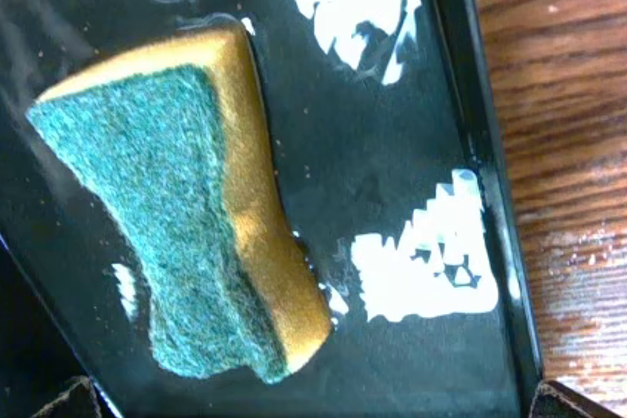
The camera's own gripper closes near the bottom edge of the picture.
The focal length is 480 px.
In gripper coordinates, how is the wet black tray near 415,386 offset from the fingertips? 3.5 centimetres right, 4.4 centimetres down and 5.4 centimetres forward
